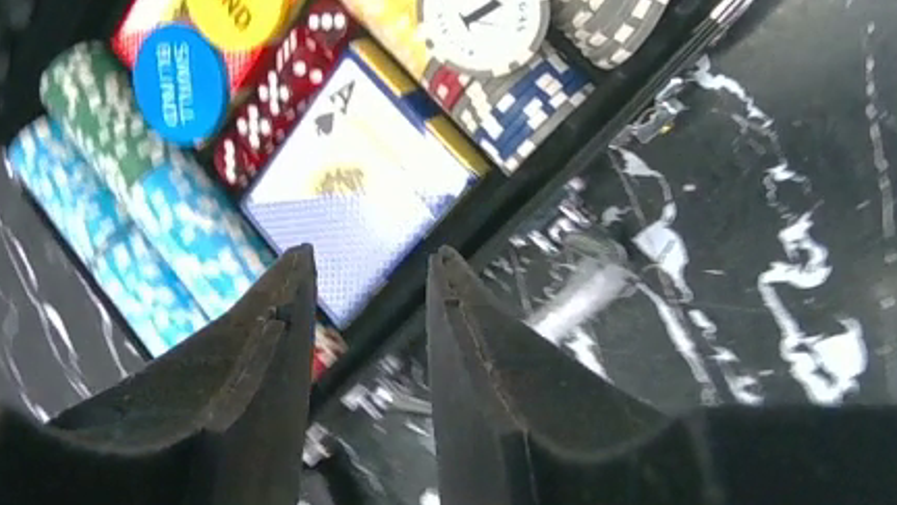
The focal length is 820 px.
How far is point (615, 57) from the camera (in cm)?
23.4
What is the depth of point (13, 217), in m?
0.475
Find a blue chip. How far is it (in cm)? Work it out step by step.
Position in the image: (179, 75)
Opposite edges: (180, 25), (180, 144)
Size in the image = 144 - 25 = 119 px
Real size: about 4.9 cm
Depth = focal length * real size / size in the image = 820 * 4.9 / 119 = 33.8 cm
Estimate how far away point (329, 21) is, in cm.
29.9
